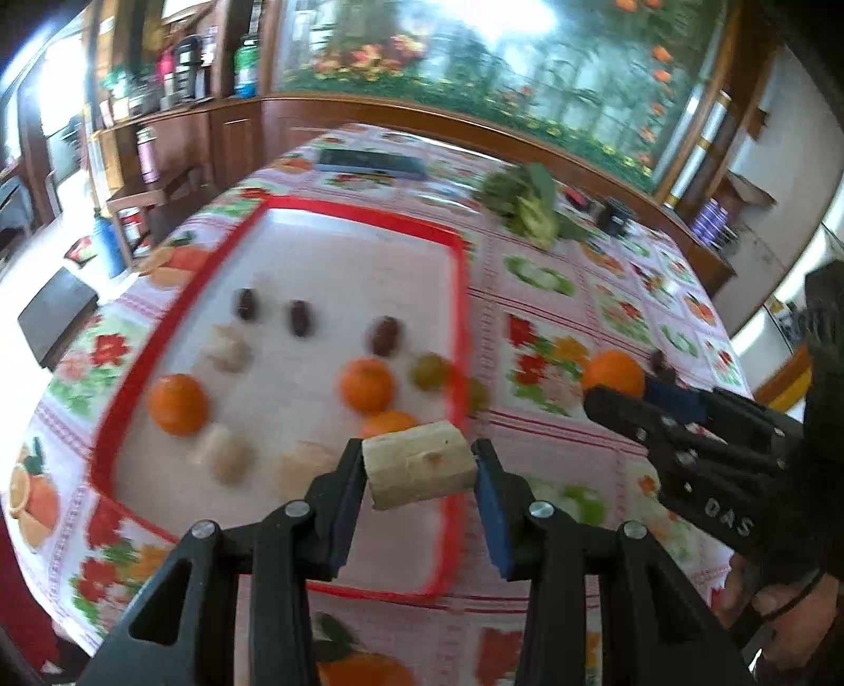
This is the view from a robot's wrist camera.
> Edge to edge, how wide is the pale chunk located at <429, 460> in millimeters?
About 35 mm
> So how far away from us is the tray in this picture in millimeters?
About 272 mm
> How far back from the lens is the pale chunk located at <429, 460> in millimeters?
About 101 mm
